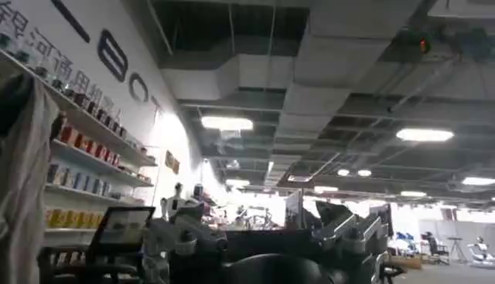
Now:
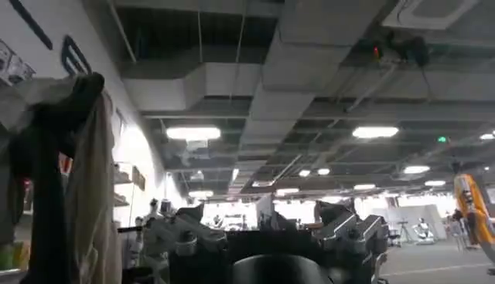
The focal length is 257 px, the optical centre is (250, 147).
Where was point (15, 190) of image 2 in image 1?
moved
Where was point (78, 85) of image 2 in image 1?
moved
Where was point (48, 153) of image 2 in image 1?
moved
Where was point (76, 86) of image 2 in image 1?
moved
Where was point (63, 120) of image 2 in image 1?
moved
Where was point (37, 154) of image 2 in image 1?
moved
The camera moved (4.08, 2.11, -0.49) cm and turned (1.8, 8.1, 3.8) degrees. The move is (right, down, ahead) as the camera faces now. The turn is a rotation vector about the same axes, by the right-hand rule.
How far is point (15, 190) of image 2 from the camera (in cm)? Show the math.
Match in image 1: it moved, so can't triangulate
Estimated depth ≈ 36.1 cm
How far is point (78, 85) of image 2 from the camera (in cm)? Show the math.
Match in image 1: it moved, so can't triangulate
Estimated depth ≈ 41.8 cm
